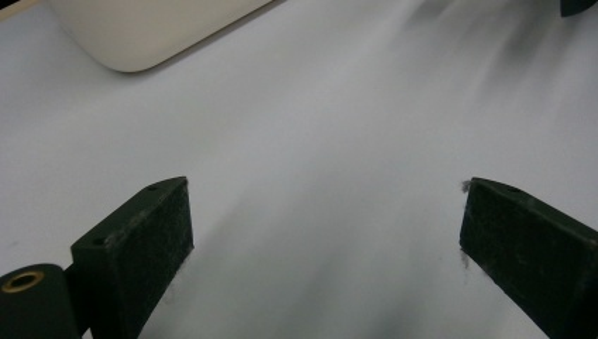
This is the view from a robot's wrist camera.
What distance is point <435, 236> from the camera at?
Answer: It's roughly 149 millimeters from the lens.
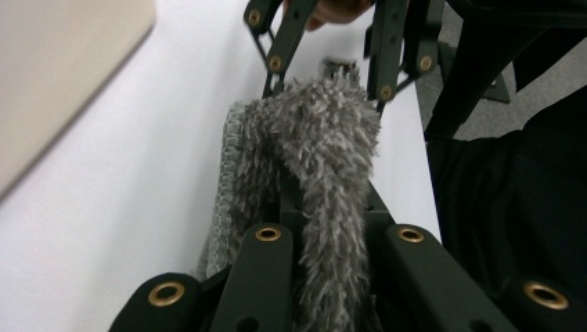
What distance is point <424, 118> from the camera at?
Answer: It's roughly 1194 millimeters from the lens.
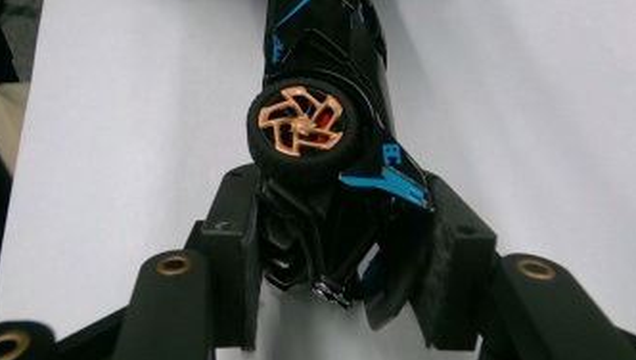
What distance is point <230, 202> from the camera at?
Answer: It's roughly 80 millimeters from the lens.
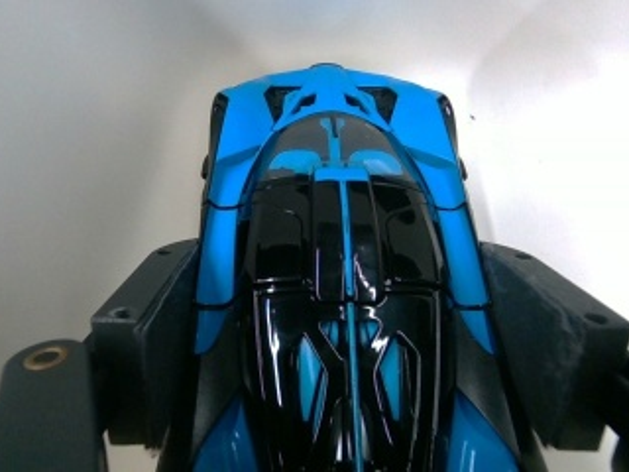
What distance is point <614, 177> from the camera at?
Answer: It's roughly 166 millimeters from the lens.
